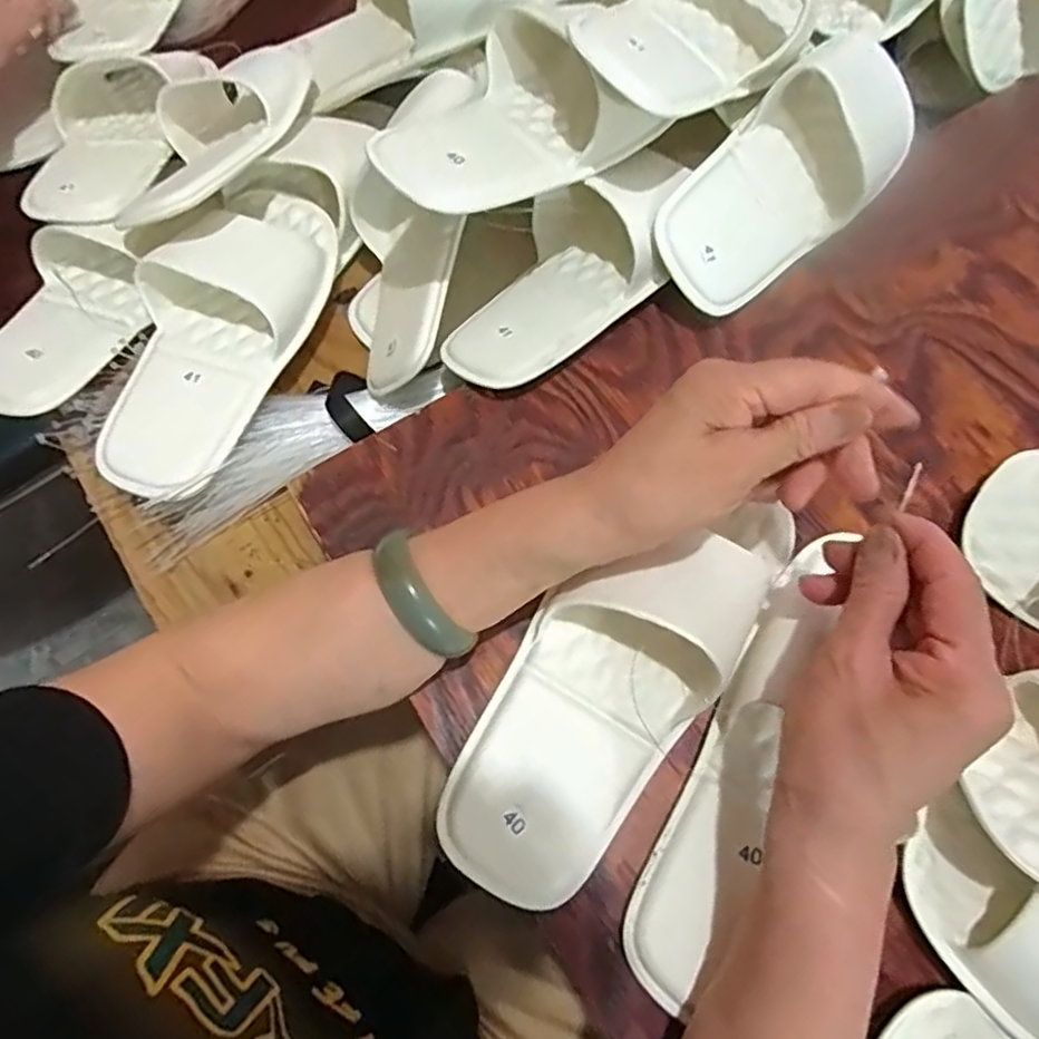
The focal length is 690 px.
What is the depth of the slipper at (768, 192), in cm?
43.4
